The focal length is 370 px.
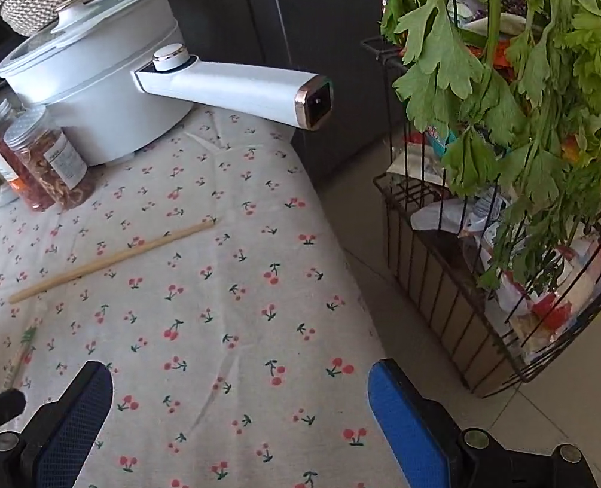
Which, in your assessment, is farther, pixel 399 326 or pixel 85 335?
pixel 399 326

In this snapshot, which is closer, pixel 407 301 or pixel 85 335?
pixel 85 335

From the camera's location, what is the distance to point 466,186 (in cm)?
15.8

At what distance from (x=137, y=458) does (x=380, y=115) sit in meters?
0.74

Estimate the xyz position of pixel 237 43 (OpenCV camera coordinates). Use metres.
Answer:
(-0.097, -0.347, 0.563)

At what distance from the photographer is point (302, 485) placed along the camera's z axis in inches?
6.92

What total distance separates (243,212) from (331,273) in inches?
3.97

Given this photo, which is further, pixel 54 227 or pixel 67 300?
pixel 54 227

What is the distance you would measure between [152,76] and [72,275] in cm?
21.0

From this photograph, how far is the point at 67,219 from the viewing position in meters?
0.36

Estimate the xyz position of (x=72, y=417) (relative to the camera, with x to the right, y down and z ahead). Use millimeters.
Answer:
(-56, 43, 71)

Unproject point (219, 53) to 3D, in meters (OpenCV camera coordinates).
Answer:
(-0.139, -0.361, 0.616)

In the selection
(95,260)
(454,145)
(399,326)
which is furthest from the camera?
(399,326)

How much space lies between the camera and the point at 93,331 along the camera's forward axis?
263 millimetres

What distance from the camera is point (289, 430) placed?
19.8 cm

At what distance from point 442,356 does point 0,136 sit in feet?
2.14

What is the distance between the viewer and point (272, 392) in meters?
0.22

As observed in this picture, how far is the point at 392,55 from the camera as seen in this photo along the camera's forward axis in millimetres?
280

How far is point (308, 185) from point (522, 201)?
0.22 metres

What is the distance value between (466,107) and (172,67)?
0.897 feet

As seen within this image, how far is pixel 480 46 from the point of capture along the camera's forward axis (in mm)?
204

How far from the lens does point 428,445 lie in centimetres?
7.4

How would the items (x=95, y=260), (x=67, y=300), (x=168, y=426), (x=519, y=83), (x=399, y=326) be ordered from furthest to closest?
(x=399, y=326) > (x=95, y=260) > (x=67, y=300) > (x=168, y=426) > (x=519, y=83)
